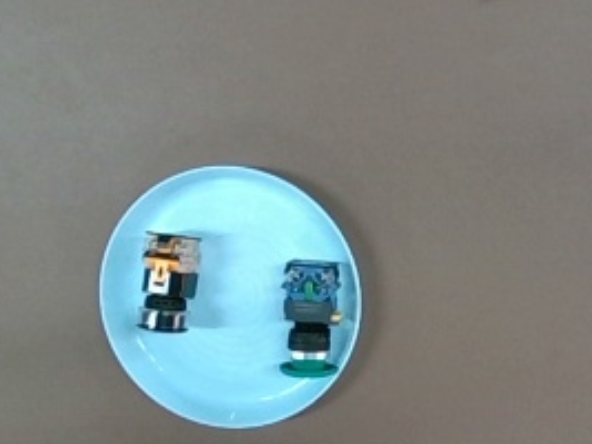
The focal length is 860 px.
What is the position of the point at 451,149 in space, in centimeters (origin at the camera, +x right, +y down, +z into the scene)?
(10.6, -4.9, 57.8)

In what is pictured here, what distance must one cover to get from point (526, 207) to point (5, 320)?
0.39 m

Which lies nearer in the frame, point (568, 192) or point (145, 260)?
point (568, 192)

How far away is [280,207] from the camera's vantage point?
605mm

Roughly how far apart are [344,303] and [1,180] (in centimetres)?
26.4

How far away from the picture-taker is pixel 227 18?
602 mm

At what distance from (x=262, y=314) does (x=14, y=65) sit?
246 millimetres

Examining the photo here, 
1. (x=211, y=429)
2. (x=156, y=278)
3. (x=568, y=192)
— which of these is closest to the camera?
(x=568, y=192)

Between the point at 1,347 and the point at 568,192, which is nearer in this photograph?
the point at 568,192

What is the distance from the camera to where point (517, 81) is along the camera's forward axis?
0.56 meters

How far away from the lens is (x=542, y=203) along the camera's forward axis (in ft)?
1.86

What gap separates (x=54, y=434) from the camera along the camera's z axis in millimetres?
666

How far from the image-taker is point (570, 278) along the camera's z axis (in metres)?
0.57

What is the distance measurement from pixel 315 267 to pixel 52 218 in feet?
0.65

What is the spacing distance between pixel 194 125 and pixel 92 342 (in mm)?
177

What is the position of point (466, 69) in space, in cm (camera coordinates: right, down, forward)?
(11.5, -10.2, 57.0)

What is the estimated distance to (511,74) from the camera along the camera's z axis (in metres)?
0.56

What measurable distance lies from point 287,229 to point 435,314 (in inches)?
4.68

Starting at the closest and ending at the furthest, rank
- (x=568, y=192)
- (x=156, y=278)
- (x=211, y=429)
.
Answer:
(x=568, y=192)
(x=156, y=278)
(x=211, y=429)

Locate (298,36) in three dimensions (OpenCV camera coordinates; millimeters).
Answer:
(3, -125, 593)

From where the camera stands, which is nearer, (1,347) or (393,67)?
(393,67)

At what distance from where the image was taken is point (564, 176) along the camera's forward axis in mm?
563

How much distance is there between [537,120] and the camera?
56.3 centimetres
